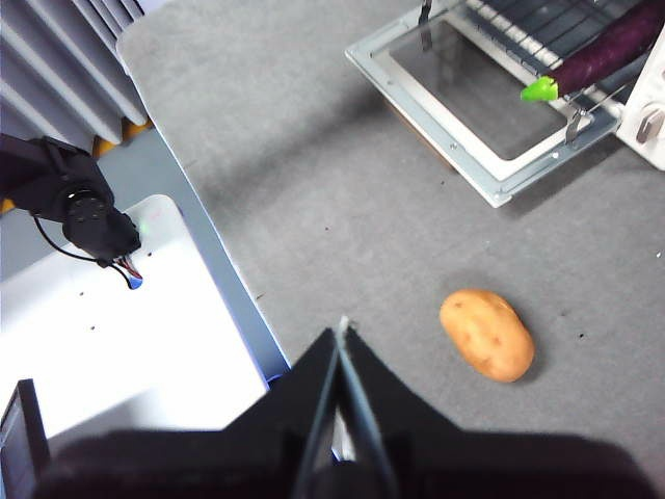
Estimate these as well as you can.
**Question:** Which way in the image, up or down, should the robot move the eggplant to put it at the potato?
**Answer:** Down

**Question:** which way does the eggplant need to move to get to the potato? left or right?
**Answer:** Left

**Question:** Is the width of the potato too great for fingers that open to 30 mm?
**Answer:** Yes

